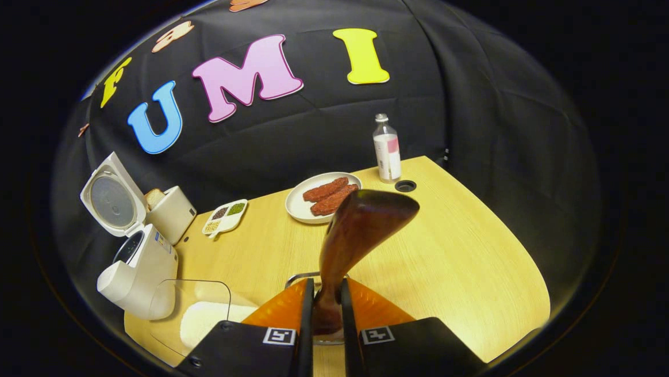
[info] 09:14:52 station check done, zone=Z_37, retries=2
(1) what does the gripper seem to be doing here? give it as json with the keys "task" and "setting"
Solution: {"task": "holding a dark brown wooden utensil", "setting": "table set with food and kitchen appliances"}
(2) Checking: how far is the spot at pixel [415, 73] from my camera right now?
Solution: about 20.5 inches
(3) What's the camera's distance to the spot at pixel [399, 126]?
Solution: about 24.7 inches
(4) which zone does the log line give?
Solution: Z_37
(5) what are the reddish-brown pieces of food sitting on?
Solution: a round white plate
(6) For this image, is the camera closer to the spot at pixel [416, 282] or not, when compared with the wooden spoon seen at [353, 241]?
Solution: no
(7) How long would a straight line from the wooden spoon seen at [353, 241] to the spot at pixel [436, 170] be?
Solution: about 17.7 inches
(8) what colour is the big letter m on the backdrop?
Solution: pinkish purple
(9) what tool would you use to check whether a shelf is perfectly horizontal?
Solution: a spirit level
